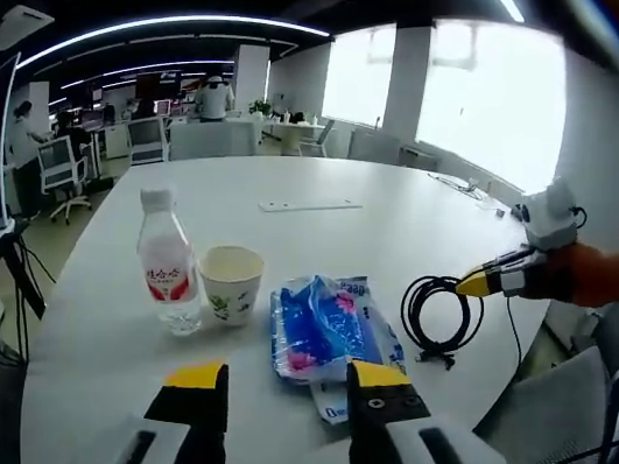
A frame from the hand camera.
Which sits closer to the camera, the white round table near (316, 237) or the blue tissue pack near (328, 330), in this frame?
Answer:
the blue tissue pack
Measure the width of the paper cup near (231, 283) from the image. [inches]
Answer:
2.3 inches
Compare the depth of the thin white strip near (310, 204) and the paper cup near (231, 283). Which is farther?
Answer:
the thin white strip
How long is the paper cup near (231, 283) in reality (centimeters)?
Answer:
9.5 centimeters
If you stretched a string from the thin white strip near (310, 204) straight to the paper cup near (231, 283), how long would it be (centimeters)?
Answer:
44.0 centimeters
